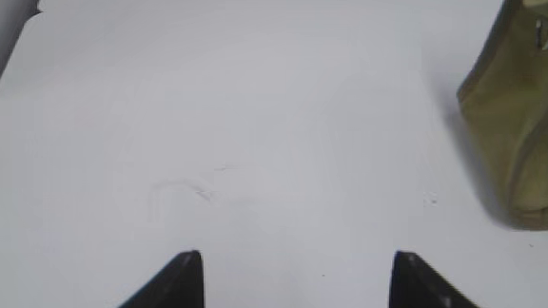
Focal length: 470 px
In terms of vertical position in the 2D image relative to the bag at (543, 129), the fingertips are further down.
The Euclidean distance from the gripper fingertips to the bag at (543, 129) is 29.3 centimetres.
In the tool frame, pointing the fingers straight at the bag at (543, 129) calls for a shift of 18.3 centimetres right and 2.9 centimetres down.
